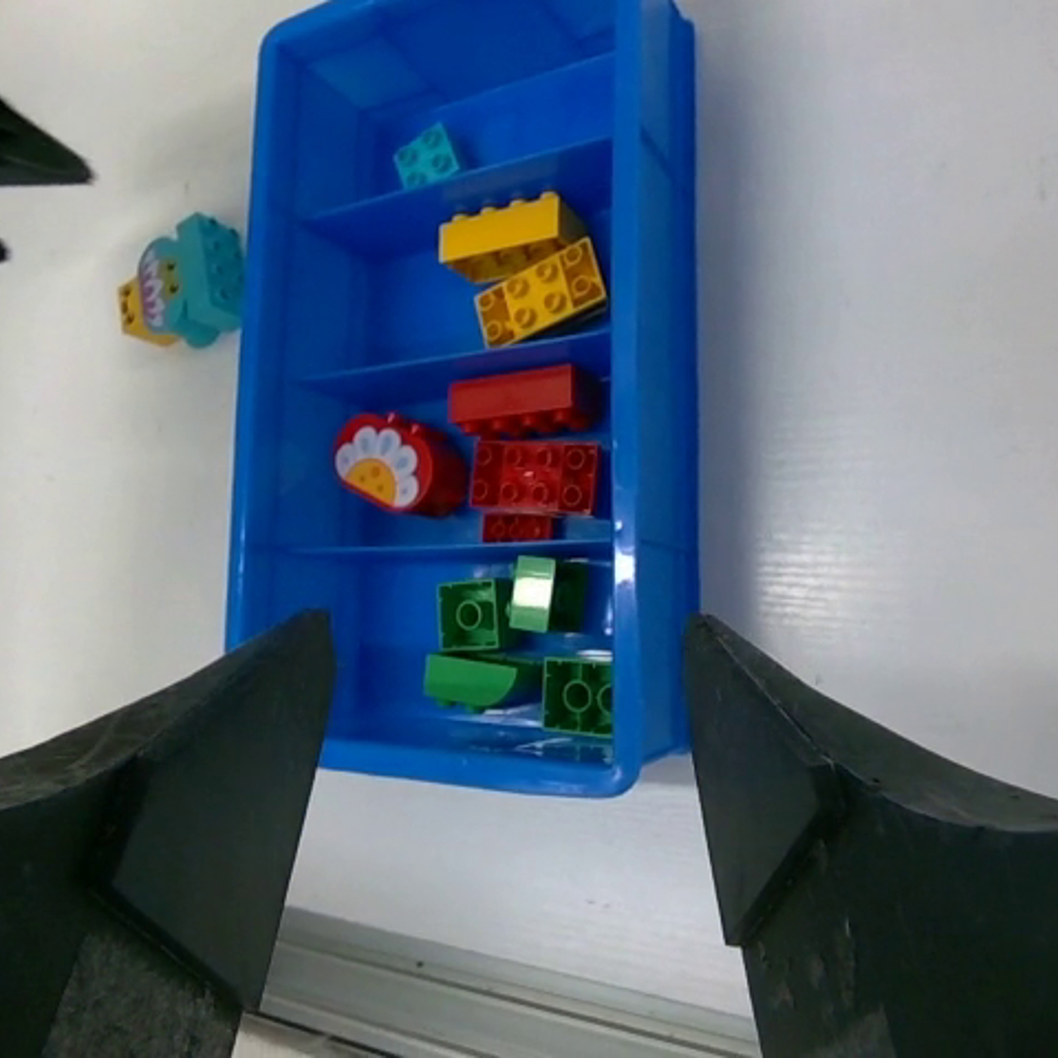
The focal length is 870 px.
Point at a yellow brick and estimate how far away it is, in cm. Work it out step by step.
Location: (490, 243)
Endpoints: (439, 257), (580, 221)
Size in pixels = √((580 − 439)² + (257 − 221)²) = 146 px
Physical size ≈ 6.9 cm
Distance from the camera = focal length × physical size ÷ size in pixels = 870 × 6.9 ÷ 146 = 41.1 cm
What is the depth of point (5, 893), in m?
0.060
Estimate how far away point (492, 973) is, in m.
0.405
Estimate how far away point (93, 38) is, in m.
0.634
